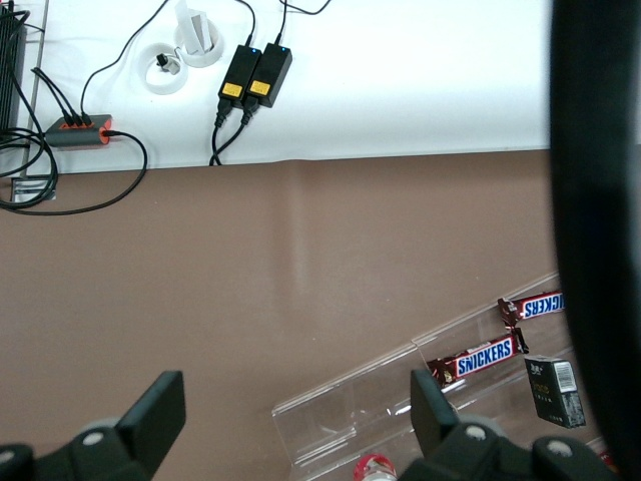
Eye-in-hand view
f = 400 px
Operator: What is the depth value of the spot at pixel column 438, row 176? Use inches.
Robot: 25.9 in
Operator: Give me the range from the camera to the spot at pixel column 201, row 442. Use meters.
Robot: 0.541 m
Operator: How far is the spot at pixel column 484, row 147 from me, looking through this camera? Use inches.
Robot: 26.4 in
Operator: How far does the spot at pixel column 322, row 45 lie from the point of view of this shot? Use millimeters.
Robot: 694 mm
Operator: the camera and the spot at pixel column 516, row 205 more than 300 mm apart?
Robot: Yep
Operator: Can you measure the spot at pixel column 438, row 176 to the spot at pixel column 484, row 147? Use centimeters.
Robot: 9.5 cm
